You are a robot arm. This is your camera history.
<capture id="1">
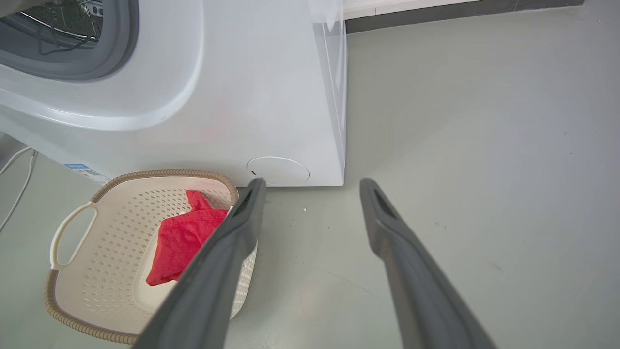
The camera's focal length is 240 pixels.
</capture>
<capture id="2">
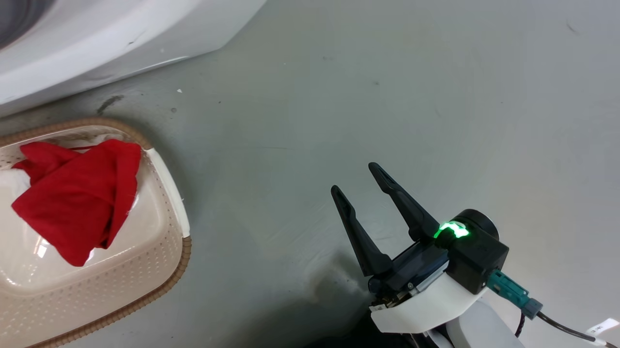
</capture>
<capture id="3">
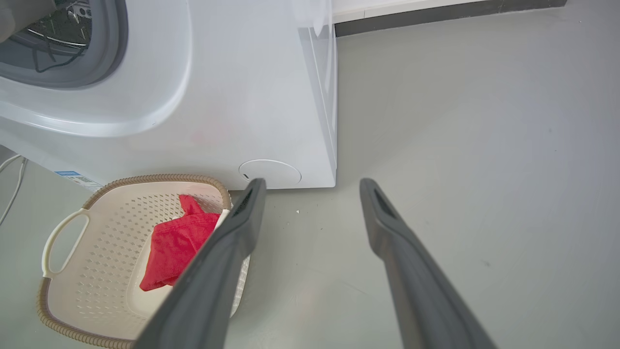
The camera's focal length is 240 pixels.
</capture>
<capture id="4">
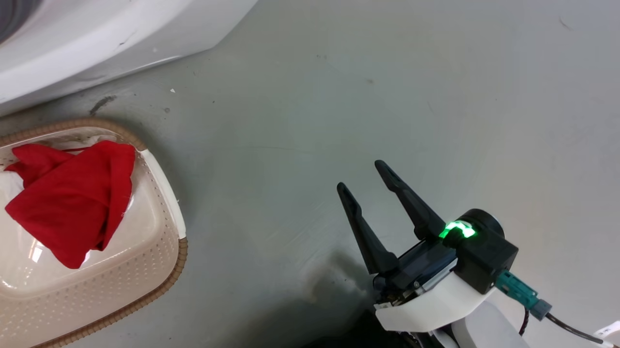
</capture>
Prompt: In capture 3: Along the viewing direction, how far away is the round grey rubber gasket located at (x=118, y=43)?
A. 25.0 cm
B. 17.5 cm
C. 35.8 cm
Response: A

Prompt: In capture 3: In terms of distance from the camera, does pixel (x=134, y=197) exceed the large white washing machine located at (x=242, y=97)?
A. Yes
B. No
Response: A

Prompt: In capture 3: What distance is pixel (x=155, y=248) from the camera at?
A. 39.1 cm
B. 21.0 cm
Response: A

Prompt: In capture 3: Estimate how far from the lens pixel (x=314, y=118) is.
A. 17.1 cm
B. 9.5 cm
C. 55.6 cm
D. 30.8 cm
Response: D

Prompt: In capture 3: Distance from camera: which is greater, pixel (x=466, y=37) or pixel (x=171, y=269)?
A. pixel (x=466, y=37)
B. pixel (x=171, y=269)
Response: A

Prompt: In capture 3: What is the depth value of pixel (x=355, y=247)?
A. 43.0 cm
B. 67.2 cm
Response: A

